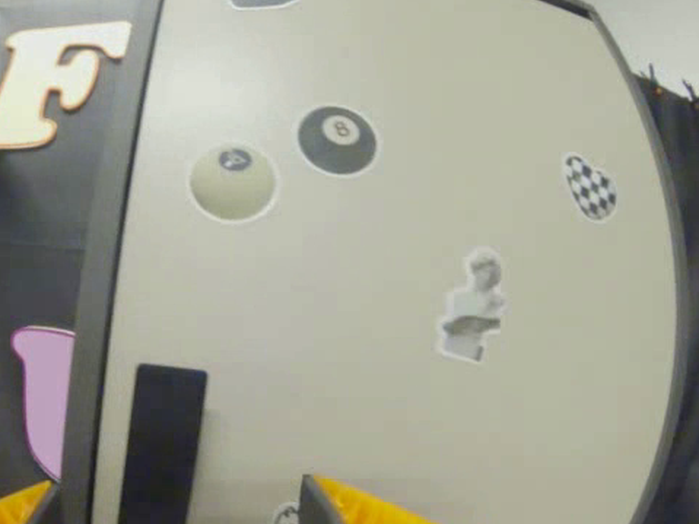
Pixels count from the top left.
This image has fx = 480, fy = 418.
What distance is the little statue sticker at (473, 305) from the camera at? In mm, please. 233
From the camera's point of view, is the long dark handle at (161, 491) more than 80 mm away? Yes
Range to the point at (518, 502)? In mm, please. 219
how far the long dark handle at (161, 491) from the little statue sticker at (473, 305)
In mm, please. 172
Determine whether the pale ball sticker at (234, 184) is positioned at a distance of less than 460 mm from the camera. Yes
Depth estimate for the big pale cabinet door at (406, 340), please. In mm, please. 220
